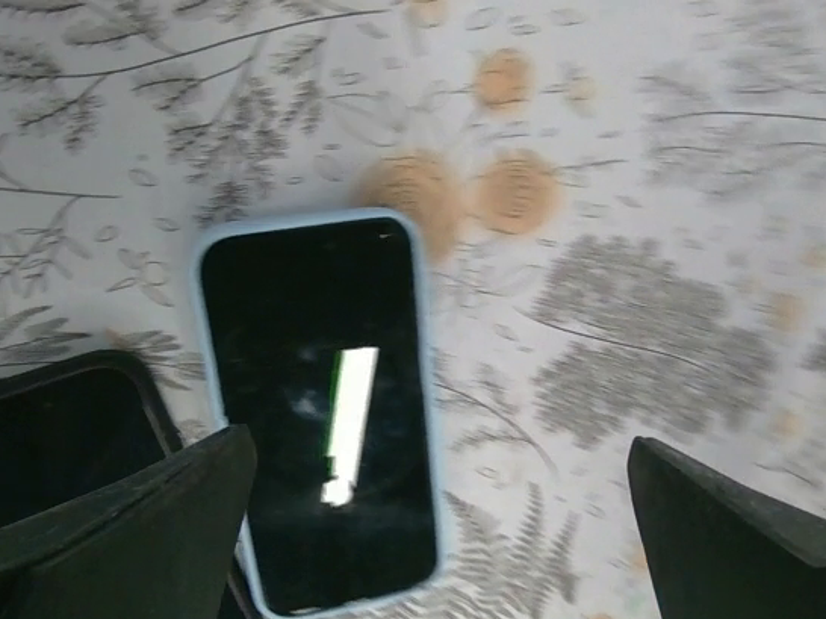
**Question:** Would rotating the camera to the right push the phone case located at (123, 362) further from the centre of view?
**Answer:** yes

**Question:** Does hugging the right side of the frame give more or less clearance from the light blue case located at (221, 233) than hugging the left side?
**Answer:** more

